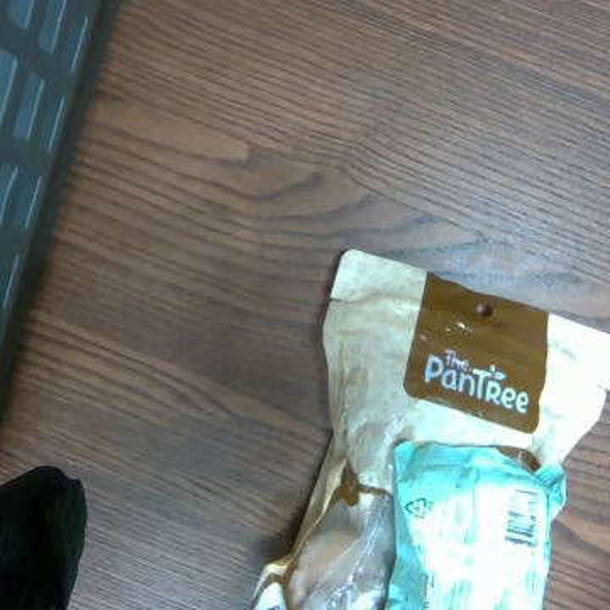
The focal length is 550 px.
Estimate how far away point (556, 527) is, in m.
0.293
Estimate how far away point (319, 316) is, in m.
0.290
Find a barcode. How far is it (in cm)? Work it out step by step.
Pixel: (526, 499)
Edge pixels: (520, 542), (525, 489)
Size in pixels = sqrt((525 - 520)**2 + (542 - 489)**2) = 53 px
True size ~ 2.2 cm
Distance = focal length * true size / size in pixels = 550 * 2.2 / 53 = 22.8 cm
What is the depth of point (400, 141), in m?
0.286
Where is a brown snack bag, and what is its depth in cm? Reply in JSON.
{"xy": [461, 370], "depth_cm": 25.9}
